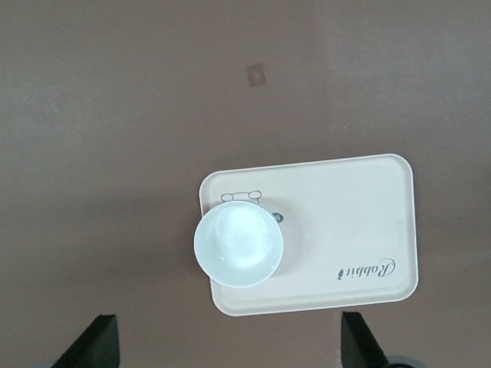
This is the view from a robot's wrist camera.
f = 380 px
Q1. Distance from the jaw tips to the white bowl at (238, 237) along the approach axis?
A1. 37.1 centimetres

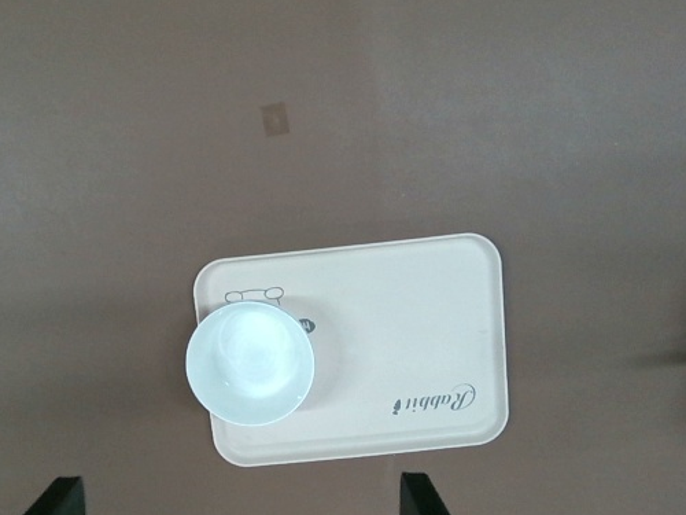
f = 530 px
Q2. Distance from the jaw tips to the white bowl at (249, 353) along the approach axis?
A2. 36.3 centimetres

